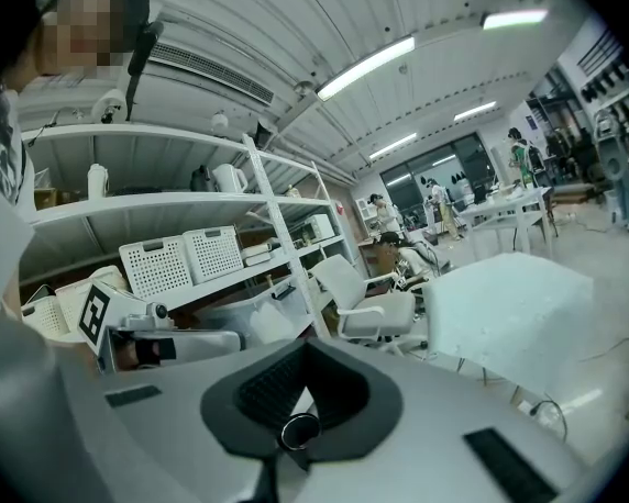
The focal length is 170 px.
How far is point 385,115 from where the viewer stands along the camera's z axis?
8.561 ft

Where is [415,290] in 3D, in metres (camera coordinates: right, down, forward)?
(0.993, 0.378, 1.477)

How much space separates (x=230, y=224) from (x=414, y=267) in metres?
1.699

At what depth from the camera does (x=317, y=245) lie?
1.377m

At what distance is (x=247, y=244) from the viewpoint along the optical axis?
1589mm

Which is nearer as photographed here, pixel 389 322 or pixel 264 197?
pixel 389 322

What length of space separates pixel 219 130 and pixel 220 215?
0.714 metres

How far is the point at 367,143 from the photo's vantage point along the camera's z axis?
3256 mm

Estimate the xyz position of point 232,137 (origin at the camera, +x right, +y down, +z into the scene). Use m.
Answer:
(-0.949, -1.354, 1.609)

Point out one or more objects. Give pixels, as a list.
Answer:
- white tablecloth [510,305]

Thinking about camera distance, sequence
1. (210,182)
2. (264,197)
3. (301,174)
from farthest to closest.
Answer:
1. (301,174)
2. (264,197)
3. (210,182)

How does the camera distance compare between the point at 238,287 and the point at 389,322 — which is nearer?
the point at 389,322

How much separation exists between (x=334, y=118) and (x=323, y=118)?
8.56 inches

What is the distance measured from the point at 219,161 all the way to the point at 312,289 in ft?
3.870

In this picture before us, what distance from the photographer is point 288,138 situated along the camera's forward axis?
8.248 feet

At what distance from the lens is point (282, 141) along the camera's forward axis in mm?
2004

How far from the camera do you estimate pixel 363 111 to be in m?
2.354

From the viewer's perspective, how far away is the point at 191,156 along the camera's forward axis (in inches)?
32.84
